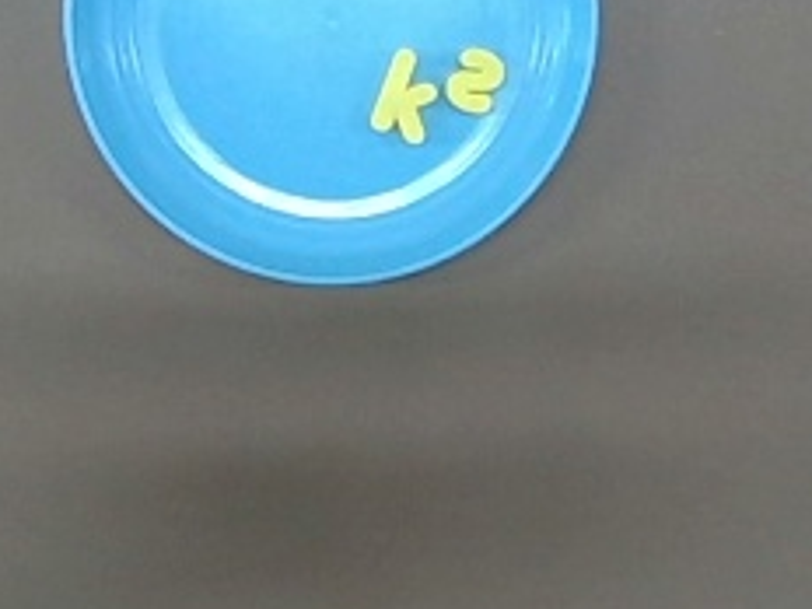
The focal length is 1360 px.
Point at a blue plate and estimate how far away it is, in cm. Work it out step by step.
Position in the image: (334, 8)
Opposite edges: (68, 15), (596, 15)
Span in the image = 596 - 68 = 528 px
Actual span ≈ 19.7 cm
Distance from the camera = focal length × actual span / span in the image = 1360 × 19.7 / 528 = 50.7 cm
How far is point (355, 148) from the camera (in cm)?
52.5
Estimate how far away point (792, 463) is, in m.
0.546
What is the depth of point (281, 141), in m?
0.525
